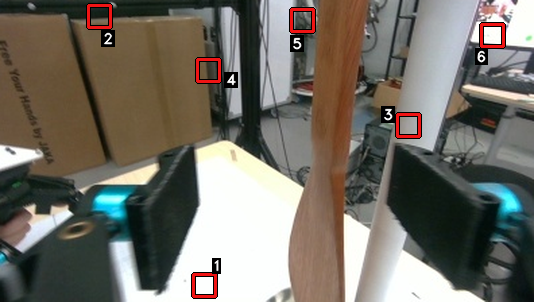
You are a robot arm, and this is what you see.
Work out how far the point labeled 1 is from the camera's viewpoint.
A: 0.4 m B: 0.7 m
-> A
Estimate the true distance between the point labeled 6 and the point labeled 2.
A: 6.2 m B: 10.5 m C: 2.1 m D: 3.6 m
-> C
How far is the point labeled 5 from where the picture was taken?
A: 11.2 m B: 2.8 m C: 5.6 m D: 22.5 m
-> B
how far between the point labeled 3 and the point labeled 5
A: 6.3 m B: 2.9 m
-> B
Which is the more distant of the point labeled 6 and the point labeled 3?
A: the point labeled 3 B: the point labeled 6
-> B
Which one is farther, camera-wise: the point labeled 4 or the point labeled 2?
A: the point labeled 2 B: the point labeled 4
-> B
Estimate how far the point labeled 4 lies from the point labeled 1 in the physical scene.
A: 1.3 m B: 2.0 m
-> B
